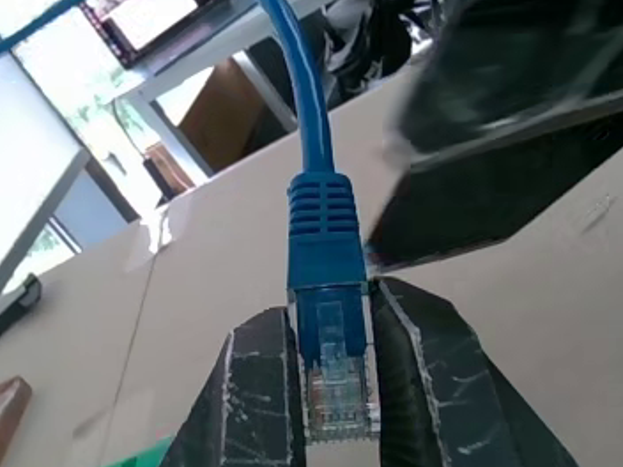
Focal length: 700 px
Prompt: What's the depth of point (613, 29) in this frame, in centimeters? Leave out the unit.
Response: 8.3

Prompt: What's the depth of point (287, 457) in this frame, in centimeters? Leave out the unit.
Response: 6.3

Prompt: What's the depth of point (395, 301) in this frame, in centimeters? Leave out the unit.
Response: 9.2

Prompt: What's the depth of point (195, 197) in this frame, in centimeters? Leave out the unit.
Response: 59.8

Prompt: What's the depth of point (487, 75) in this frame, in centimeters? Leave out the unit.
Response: 8.7

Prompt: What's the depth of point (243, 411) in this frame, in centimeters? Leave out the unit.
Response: 7.0

